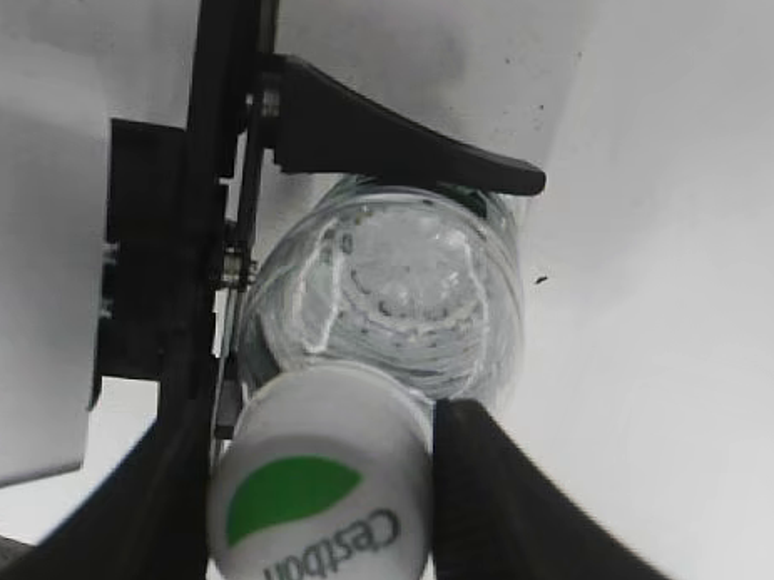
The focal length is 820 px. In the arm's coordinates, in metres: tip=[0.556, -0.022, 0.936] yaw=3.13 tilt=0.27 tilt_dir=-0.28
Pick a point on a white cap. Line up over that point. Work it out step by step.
White cap: pixel (321, 524)
Where the gripper would land: (325, 460)
Gap right in the picture ≈ 0.004 m
Gap up in the picture ≈ 0.000 m
Picture right, in the arm's axes = (cos(yaw), sin(yaw)) = (cos(3.13), sin(3.13)) = (-1.000, 0.012)
Picture up, in the arm's axes = (-sin(yaw), cos(yaw)) = (-0.012, -1.000)
Move = gap right · picture right + gap up · picture up = 0.004 · (-1.000, 0.012) + 0.000 · (-0.012, -1.000) = (-0.004, 0.000) m
Target = tip + move = (0.556, -0.022) + (-0.004, 0.000) = (0.552, -0.022) m
Distance to move = √((-0.004)² + 0.000²) = 0.004 m
Lined up before the move (within 0.02 m)? 0.004 < 0.02, so yes
